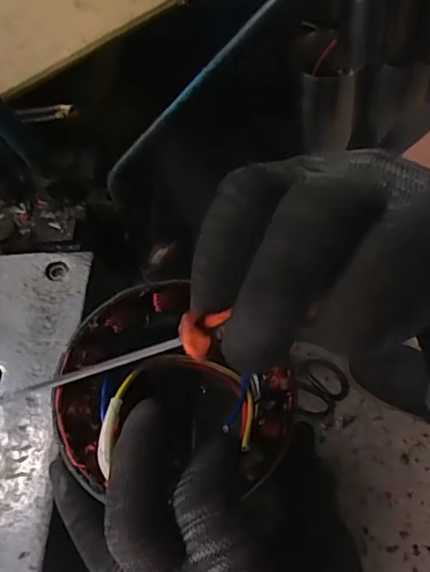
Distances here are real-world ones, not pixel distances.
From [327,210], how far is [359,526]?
701 mm

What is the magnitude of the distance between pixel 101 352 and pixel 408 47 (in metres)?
0.887

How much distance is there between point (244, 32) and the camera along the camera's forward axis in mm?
435

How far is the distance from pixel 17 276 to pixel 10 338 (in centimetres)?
6.0

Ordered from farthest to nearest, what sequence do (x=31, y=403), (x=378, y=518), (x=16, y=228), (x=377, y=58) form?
1. (x=377, y=58)
2. (x=378, y=518)
3. (x=16, y=228)
4. (x=31, y=403)

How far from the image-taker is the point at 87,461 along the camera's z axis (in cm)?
24.2

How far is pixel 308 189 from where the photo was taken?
0.165m

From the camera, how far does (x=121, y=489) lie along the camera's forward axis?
0.209 meters

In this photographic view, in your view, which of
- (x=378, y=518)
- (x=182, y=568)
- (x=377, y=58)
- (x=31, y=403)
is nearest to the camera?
(x=182, y=568)

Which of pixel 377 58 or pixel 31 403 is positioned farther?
pixel 377 58

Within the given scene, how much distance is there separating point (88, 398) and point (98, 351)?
0.023 metres

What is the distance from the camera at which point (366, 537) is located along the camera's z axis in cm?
72.1

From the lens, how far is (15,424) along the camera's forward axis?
1.351 feet

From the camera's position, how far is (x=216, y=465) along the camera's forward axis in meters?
0.219

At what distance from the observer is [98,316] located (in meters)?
0.267

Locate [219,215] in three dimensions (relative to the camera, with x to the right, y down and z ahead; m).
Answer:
(0.003, -0.024, 0.187)

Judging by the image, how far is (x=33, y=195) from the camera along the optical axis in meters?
0.653

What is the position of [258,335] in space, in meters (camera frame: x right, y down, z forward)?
(0.015, 0.016, 0.167)

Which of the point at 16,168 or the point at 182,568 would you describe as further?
the point at 16,168

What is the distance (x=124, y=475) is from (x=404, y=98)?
86.4 centimetres

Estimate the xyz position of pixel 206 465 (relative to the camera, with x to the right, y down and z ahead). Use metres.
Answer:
(-0.002, 0.075, 0.216)

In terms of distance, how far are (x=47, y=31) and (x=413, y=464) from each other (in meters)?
0.767
